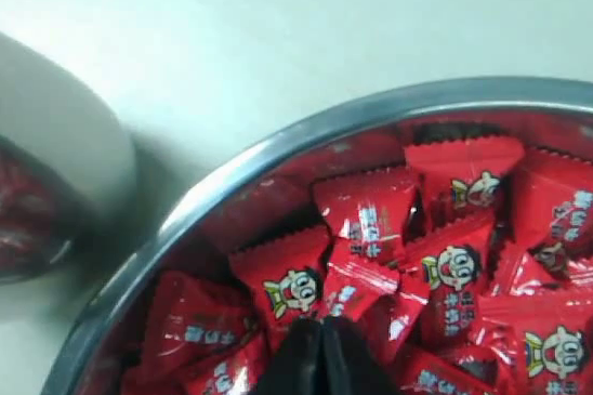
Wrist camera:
<question>Can you confirm the jaws are lined up with the bowl at 255,198 to within 18 millimetres?</question>
<answer>No</answer>
<question>What's the left-right separation from the fingertips to the red candy at 366,206?</question>
<answer>Right 12 millimetres</answer>
<question>fingertips to the red candy at 366,206, forward component along the gripper's pointing direction only?</question>
<answer>35 millimetres</answer>
